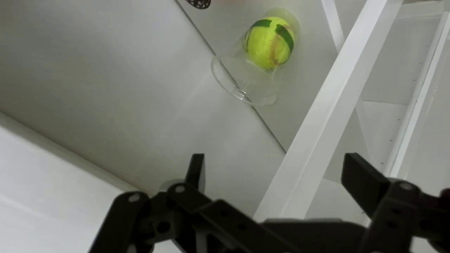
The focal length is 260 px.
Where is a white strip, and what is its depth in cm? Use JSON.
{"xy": [288, 198], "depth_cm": 23.6}
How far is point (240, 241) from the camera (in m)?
0.08
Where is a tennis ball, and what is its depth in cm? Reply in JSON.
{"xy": [268, 41], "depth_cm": 30.1}
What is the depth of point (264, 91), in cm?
32.6
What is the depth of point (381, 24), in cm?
32.7
